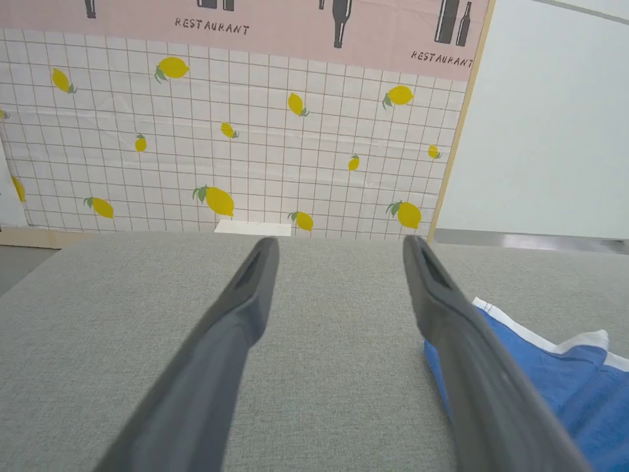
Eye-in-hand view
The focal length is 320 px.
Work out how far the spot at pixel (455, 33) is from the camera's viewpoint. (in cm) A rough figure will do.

77 cm

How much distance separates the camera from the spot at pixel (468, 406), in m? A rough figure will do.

0.06 m

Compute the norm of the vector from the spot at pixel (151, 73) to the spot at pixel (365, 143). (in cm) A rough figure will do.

57 cm

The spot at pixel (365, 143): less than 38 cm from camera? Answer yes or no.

no

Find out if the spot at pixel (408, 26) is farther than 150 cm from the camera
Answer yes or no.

no

